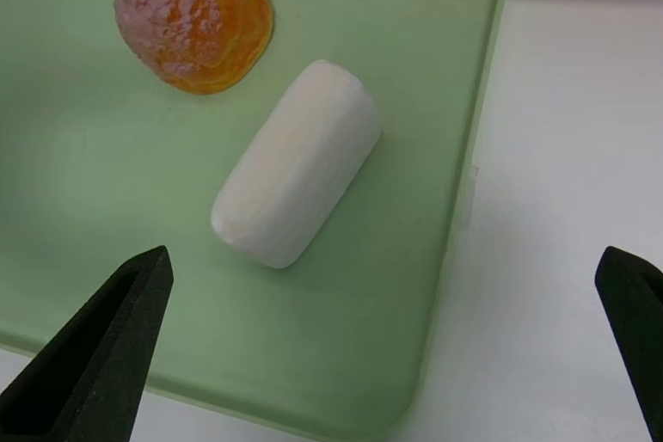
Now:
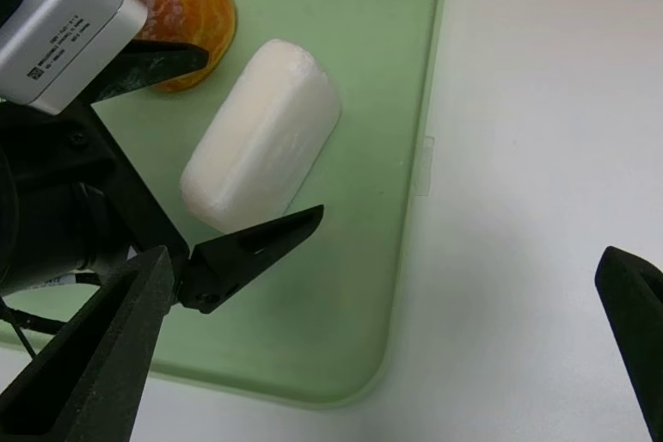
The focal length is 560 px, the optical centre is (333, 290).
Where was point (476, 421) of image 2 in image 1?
out of view
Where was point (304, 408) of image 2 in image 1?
out of view
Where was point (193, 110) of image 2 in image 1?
[224, 119]
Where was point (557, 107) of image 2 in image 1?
[615, 146]
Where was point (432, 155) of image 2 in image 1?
[476, 187]
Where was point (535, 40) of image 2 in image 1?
[595, 71]
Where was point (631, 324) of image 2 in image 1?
on the gripper
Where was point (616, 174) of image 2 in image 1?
out of view
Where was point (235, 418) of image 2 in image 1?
out of view
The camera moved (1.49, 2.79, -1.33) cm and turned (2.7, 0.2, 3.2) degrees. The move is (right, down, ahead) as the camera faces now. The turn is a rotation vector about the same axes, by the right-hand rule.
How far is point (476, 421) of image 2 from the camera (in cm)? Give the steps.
In image 1: out of view, so can't triangulate
Estimated depth ≈ 25.1 cm
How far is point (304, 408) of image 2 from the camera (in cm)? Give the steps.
In image 1: out of view, so can't triangulate
Estimated depth ≈ 27.3 cm
